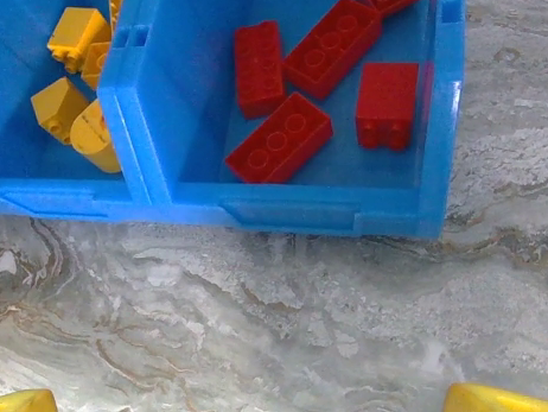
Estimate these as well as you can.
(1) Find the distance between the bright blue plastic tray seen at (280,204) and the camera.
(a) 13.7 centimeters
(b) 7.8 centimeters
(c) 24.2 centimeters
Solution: (c)
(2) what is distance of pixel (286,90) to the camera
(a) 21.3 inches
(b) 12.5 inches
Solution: (b)
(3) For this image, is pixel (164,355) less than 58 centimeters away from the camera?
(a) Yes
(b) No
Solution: (a)
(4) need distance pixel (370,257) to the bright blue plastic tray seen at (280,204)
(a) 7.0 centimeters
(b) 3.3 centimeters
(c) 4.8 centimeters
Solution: (a)
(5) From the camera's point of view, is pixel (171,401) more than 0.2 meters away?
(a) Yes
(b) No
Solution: (a)
